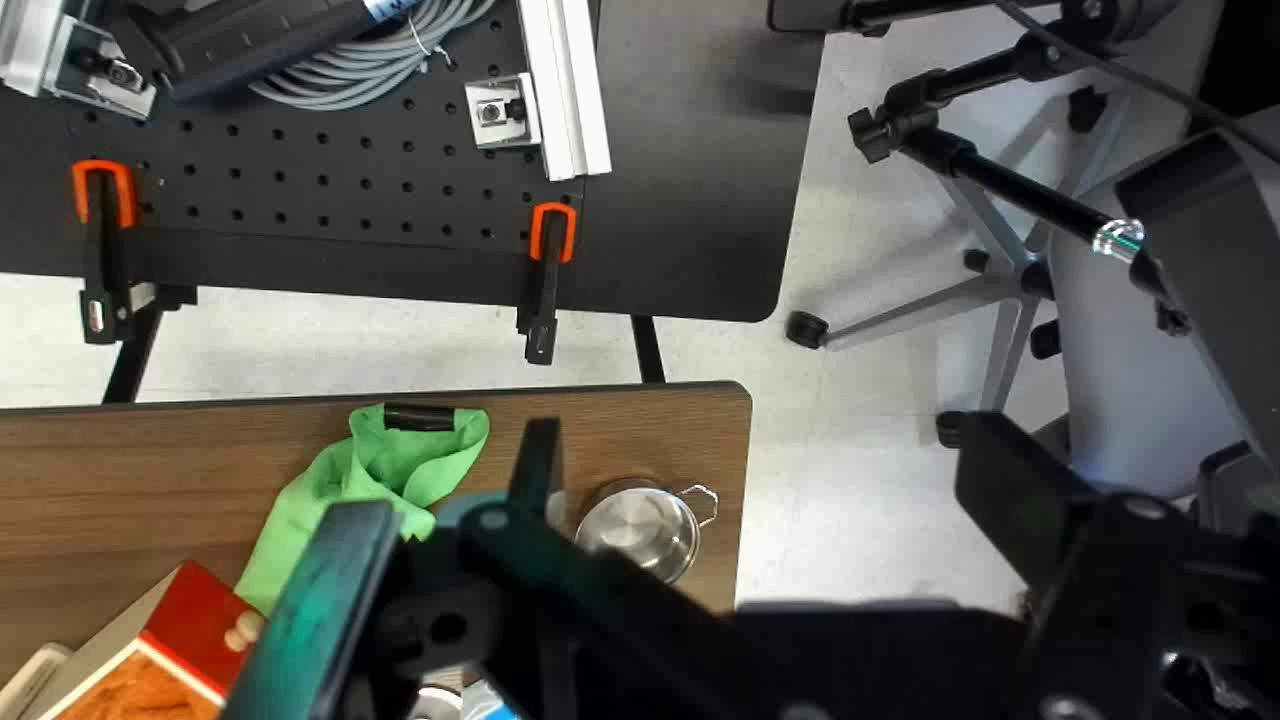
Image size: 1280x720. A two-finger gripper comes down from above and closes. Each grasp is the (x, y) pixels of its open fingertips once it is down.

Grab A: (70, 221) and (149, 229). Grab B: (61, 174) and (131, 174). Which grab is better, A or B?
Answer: A

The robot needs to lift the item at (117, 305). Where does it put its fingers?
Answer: [[76, 249], [145, 253]]

